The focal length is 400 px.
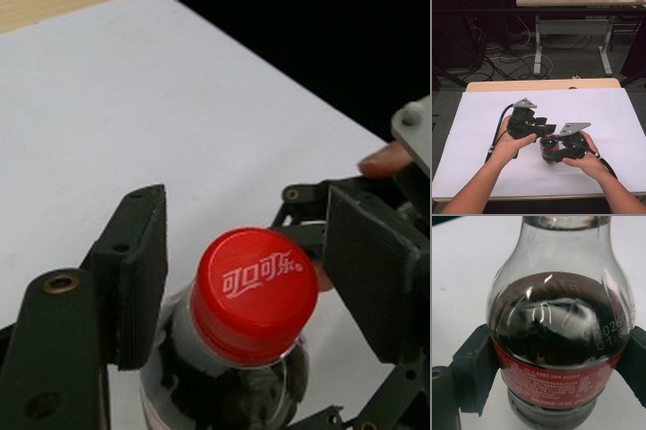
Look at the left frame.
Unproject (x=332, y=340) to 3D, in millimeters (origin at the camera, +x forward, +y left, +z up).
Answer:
(312, -93, -98)

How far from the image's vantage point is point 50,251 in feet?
0.950

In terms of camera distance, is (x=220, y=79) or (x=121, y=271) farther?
(x=220, y=79)

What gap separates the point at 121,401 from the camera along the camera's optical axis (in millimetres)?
249

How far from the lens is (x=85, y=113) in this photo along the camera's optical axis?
374 millimetres

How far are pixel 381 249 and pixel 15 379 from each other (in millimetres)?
74

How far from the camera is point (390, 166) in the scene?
0.167 meters

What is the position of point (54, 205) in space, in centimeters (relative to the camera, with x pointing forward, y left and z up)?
(31.1, 12.4, 0.7)

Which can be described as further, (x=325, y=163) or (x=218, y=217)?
(x=325, y=163)

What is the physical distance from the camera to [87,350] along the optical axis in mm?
59

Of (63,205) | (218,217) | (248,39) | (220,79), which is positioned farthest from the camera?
(248,39)

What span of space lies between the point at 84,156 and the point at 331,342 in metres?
0.255

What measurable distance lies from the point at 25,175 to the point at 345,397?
0.297 meters

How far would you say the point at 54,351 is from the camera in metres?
0.058

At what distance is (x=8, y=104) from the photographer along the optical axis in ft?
1.158

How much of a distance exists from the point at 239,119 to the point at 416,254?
36.9 cm

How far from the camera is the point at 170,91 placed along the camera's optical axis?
0.424m

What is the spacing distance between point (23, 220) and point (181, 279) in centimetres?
12.5

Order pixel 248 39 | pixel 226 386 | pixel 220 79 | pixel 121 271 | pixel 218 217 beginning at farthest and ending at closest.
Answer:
pixel 248 39 > pixel 220 79 > pixel 218 217 > pixel 226 386 > pixel 121 271

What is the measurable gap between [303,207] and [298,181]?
0.747 ft

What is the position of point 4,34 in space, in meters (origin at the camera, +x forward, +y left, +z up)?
(0.402, 0.211, 0.182)

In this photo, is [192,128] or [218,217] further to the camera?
[192,128]

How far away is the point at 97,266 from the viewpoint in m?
0.080
